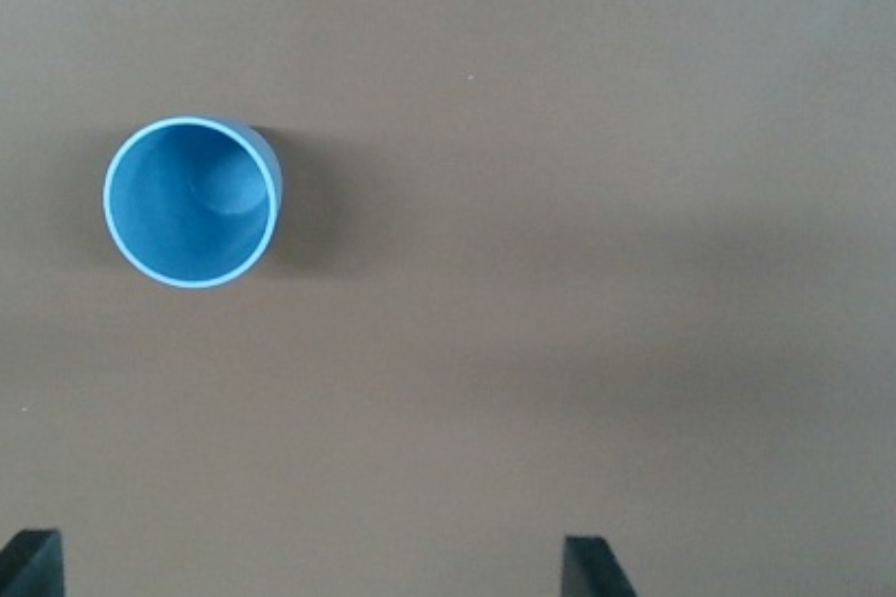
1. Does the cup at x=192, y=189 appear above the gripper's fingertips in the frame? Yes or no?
Yes.
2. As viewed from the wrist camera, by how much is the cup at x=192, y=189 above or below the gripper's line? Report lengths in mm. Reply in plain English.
I'd say 55 mm up.
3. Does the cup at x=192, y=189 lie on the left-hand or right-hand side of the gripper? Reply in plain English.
Looks like left.
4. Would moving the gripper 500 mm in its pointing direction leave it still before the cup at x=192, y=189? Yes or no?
no
